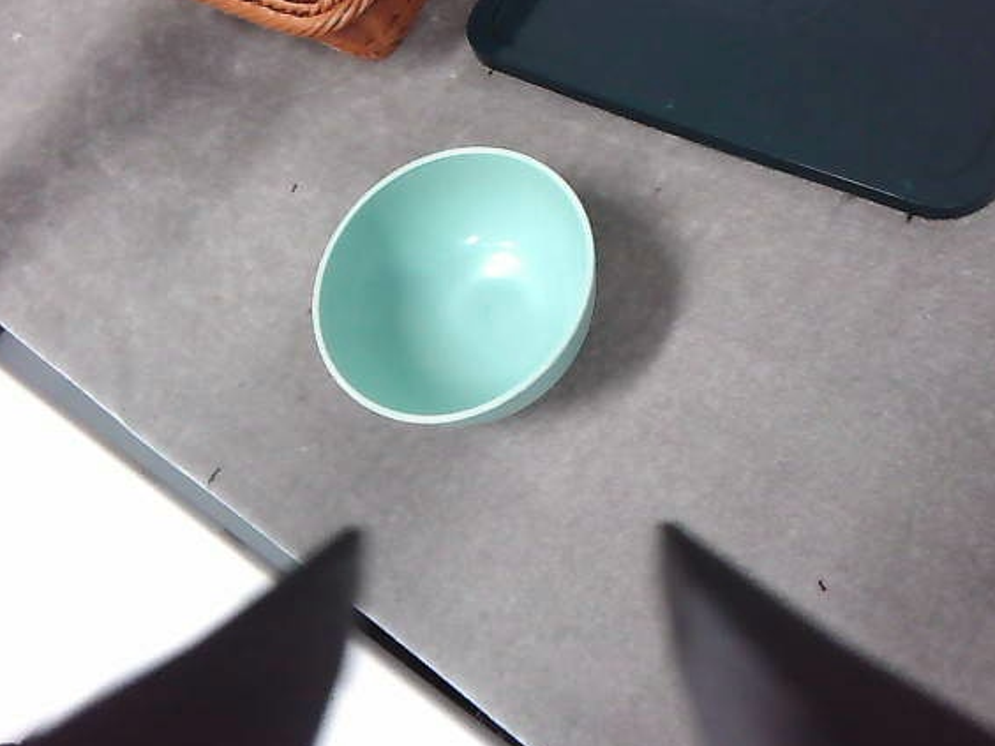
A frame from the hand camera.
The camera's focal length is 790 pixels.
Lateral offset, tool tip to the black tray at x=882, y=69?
160 mm right.

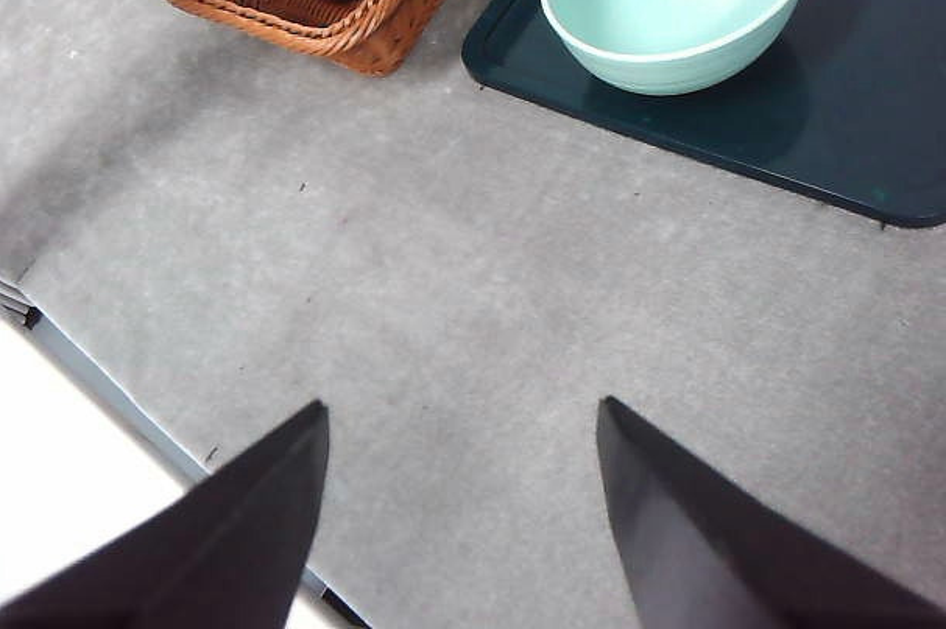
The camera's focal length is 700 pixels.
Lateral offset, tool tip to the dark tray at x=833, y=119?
167 mm right.

